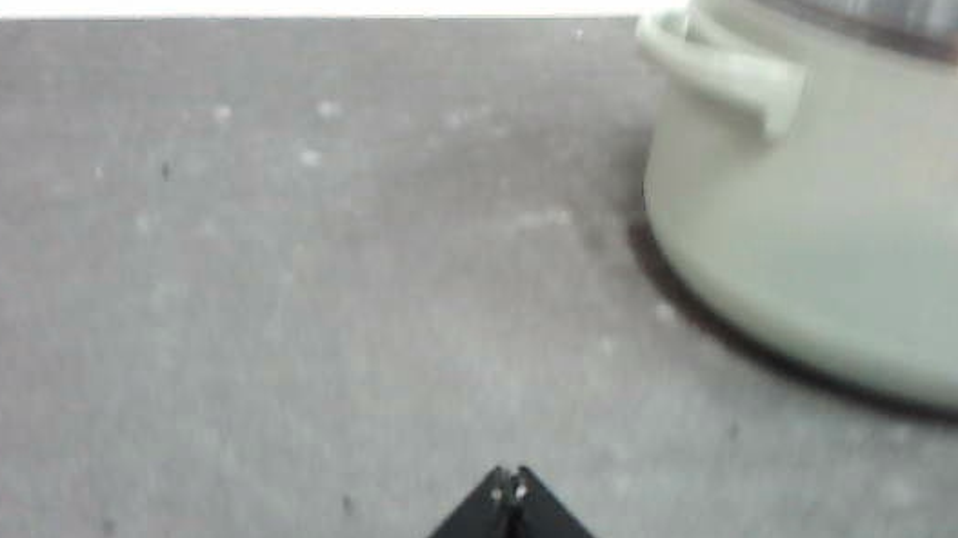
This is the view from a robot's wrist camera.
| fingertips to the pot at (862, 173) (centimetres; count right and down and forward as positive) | (+11.8, -2.3, +16.3) |
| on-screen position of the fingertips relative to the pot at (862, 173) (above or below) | below |
